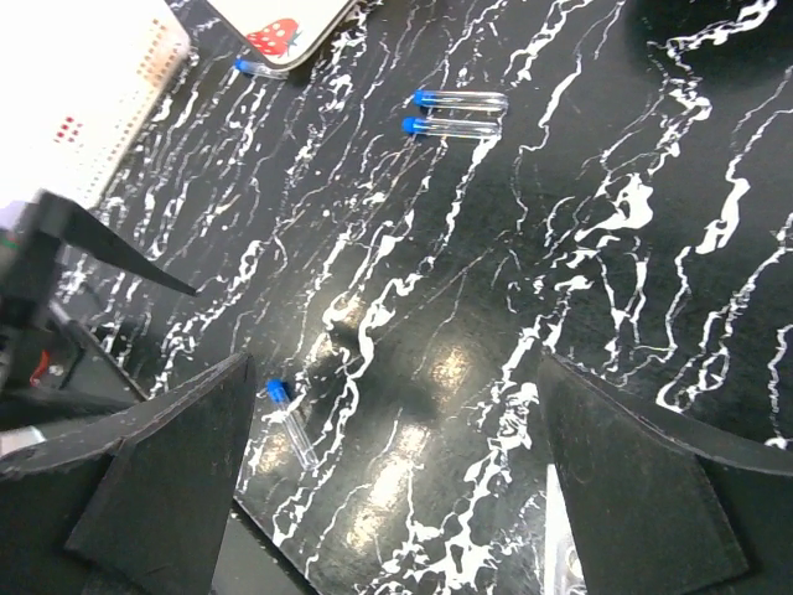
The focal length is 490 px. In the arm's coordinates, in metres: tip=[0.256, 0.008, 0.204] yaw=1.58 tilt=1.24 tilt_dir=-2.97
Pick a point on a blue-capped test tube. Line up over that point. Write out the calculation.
Blue-capped test tube: at (461, 129)
Spot straight below the gripper: (533, 418)
Error right in the image: about -0.035 m
Error up in the image: about 0.237 m
Image right, in the arm's axes = (cos(yaw), sin(yaw)) = (cos(1.58), sin(1.58)) = (-0.009, 1.000)
Image up, in the arm's axes = (-sin(yaw), cos(yaw)) = (-1.000, -0.009)
Move = error right * image right + error up * image up = -0.035 * (-0.009, 1.000) + 0.237 * (-1.000, -0.009) = (-0.237, -0.037) m
Target = tip + move = (0.256, 0.008) + (-0.237, -0.037) = (0.019, -0.029) m
Length of the move = sqrt((-0.237)^2 + (-0.037)^2) = 0.240 m
Lined up to begin with (within 0.02 m)? 0.240 >= 0.02, so no
